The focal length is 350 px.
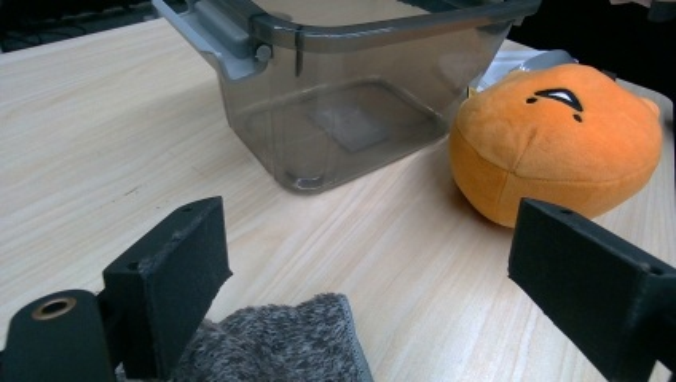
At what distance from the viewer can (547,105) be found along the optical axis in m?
0.200

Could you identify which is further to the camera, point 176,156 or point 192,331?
point 176,156

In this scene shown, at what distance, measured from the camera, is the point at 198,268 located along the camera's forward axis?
0.256 ft

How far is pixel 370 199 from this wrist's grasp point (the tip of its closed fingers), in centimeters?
15.4

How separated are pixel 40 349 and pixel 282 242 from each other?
18.3cm

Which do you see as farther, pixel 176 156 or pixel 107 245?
pixel 176 156

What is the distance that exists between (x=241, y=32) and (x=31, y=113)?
9.36 inches

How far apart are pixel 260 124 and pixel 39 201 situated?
0.510ft

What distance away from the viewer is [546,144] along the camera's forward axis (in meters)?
0.194

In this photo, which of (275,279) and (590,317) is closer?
(590,317)

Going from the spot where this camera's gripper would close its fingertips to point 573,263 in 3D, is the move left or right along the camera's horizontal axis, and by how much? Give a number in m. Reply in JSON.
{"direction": "right", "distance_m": 0.043}

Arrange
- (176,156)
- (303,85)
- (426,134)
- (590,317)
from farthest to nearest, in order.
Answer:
(426,134) > (176,156) > (303,85) > (590,317)

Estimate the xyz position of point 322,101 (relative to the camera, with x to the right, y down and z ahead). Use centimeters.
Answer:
(-0.9, -5.2, 19.9)

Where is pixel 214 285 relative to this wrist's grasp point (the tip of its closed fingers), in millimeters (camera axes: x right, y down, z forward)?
(-41, 17, -26)

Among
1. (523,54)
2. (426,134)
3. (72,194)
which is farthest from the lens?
(523,54)

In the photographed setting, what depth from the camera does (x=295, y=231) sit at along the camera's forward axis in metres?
0.237

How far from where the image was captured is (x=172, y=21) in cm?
19.5

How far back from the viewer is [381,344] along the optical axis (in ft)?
0.624

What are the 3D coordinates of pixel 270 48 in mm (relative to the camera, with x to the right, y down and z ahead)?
(-34, -72, 173)

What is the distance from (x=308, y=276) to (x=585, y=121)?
0.605 feet

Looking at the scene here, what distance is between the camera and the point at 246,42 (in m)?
0.176

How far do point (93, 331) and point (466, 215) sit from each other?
25.6 cm

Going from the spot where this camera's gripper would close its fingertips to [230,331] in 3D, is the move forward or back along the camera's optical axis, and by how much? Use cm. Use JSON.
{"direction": "forward", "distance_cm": 4.8}

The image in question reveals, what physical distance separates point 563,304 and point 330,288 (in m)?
0.147

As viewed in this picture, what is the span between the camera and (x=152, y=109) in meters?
0.314

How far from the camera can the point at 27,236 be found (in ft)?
0.689

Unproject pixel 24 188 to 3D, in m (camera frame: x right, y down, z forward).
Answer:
(-0.214, -0.002, 0.235)
